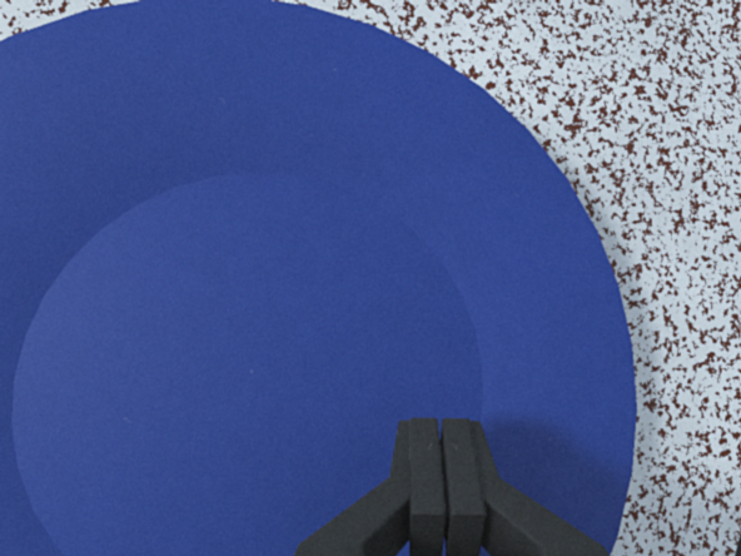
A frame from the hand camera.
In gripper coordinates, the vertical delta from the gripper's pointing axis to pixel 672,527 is 6.2cm down.
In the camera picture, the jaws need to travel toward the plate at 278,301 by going up.
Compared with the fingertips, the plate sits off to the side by 4.9cm to the left.
